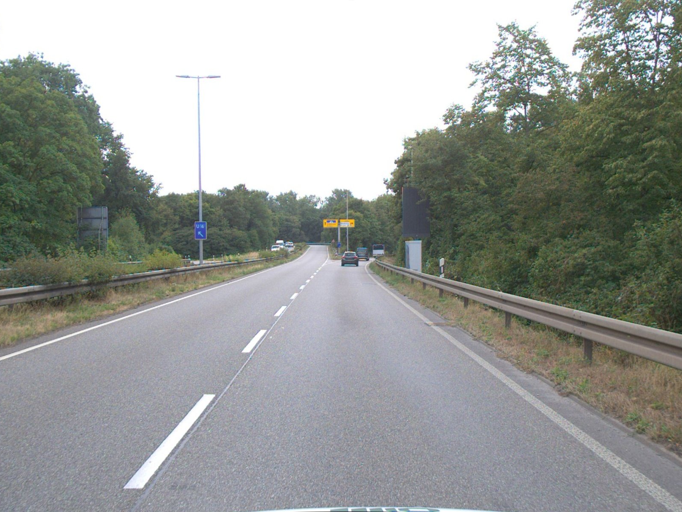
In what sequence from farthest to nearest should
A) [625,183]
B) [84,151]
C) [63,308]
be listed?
[84,151] → [625,183] → [63,308]

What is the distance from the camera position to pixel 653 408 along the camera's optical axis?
6088 millimetres

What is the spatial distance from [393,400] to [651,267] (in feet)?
43.5

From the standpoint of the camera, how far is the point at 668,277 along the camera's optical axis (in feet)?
53.2

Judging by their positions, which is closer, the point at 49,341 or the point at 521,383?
the point at 521,383

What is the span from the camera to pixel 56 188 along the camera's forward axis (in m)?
47.5

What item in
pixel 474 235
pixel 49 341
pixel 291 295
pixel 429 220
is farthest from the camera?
pixel 429 220

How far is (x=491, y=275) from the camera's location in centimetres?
2601

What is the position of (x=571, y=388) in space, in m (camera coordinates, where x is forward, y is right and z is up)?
(7.53, 2.53, -1.38)

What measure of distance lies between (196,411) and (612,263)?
17.8 m

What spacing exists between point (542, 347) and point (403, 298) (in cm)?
1274

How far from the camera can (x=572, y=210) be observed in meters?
23.9

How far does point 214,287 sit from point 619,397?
2283 cm

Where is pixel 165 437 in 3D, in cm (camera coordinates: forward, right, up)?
(561, -142, -141)

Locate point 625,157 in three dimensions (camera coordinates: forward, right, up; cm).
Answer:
(2392, 993, 329)

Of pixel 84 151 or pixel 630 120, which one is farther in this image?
pixel 84 151

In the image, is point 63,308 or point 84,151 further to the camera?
point 84,151

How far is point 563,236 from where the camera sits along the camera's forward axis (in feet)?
78.4

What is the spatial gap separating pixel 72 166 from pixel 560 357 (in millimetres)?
45786

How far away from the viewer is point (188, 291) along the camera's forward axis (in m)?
24.7

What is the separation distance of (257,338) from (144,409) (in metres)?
5.29

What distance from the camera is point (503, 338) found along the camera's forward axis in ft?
37.0

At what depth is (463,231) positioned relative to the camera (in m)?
33.9
